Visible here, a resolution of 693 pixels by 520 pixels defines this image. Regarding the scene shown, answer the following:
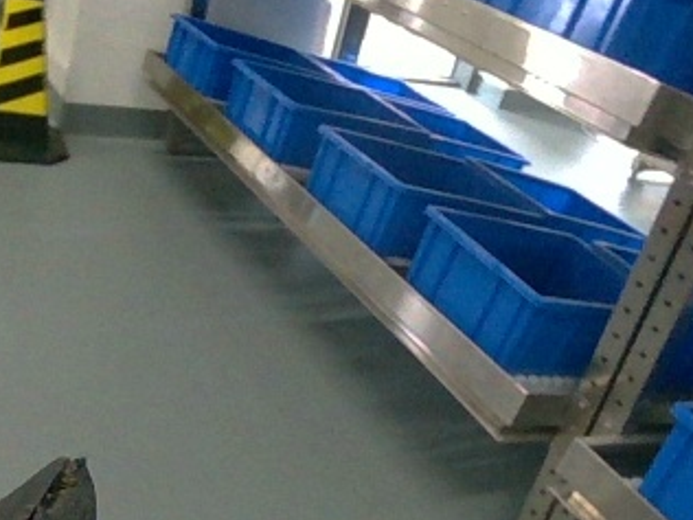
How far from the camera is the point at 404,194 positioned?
183.7 centimetres

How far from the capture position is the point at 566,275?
6.725 ft

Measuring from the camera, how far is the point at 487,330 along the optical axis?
1.607 meters

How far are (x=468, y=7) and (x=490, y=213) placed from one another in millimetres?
545

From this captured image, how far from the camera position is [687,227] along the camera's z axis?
4.551 feet

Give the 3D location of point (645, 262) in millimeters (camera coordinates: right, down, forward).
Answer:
(491, 4, 1445)

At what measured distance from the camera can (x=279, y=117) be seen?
224.0cm

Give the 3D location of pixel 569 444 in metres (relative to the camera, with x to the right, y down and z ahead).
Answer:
(0.400, 0.333, 1.574)

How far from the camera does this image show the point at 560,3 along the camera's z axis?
1.446 m

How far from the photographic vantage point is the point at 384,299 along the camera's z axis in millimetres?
1816

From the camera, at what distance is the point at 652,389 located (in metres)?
1.522

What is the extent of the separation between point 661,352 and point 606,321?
0.186 m

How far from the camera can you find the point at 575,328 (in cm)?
159.3

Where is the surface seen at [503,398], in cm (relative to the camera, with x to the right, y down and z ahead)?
(27.4, 24.3, 153.7)
